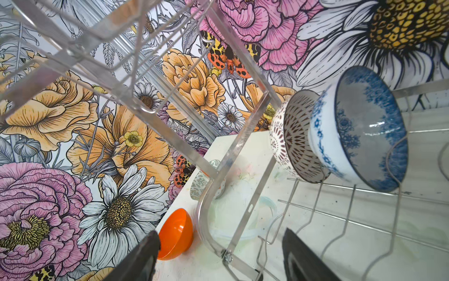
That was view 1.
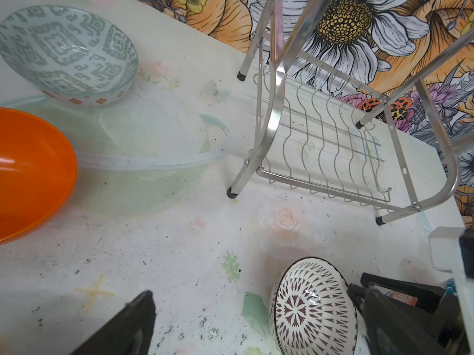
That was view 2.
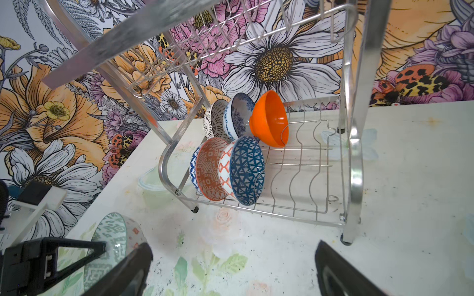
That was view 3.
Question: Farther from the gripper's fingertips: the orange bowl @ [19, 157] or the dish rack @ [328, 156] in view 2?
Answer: dish rack

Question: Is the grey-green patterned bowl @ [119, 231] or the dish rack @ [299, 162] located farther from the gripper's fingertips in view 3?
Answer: dish rack

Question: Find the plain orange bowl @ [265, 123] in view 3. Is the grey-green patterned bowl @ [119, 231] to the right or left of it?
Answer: left

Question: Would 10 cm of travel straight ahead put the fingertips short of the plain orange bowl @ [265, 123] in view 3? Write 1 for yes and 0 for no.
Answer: 1

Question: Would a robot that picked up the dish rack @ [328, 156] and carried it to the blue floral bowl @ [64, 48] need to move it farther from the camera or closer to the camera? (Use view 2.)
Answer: closer

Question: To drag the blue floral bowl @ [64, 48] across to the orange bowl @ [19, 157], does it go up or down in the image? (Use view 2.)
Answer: down

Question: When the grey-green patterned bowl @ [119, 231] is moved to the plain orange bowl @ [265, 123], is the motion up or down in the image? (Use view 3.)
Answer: up

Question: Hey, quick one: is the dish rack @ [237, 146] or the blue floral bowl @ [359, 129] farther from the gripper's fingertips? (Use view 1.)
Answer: blue floral bowl

